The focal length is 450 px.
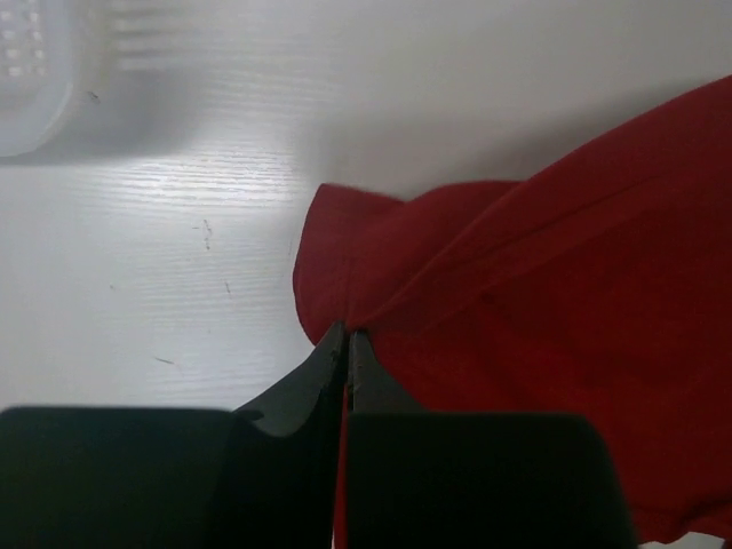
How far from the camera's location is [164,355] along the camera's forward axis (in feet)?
0.997

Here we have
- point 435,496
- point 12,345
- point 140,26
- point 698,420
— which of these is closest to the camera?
point 435,496

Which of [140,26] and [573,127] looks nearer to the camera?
[140,26]

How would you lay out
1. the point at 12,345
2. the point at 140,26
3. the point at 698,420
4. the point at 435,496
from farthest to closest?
the point at 698,420 → the point at 12,345 → the point at 140,26 → the point at 435,496

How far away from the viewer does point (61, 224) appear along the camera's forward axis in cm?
27.7

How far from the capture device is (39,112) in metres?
0.262

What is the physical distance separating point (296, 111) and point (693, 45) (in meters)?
0.268

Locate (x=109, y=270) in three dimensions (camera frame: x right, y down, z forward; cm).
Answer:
(-16.5, -0.5, 28.7)

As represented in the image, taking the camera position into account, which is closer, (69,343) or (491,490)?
(491,490)

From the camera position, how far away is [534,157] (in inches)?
11.91

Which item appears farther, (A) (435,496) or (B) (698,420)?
(B) (698,420)

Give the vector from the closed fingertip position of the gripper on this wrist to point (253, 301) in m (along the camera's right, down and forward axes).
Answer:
(-0.070, -0.001, 0.153)

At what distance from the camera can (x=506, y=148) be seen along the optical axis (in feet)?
0.980

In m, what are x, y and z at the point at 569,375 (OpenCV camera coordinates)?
(0.142, 0.068, 0.312)

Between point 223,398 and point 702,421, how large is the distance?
353 millimetres

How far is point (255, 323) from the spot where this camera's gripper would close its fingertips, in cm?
17.2

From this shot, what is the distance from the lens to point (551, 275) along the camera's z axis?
0.944 ft

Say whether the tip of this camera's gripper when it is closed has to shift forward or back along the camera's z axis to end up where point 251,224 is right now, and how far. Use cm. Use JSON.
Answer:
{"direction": "forward", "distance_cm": 14.1}

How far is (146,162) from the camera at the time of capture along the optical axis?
275mm

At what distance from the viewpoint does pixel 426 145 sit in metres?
0.293

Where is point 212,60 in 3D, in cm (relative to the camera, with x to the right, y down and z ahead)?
(-9.2, -13.1, 26.6)

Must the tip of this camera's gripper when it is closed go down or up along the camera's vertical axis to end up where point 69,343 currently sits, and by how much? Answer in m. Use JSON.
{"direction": "down", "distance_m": 0.026}

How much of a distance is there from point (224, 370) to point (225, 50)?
205 millimetres

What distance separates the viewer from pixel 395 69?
0.280 metres

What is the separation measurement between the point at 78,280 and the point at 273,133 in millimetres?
157

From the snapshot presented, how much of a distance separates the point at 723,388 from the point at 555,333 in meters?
0.140

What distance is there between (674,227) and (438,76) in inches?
6.93
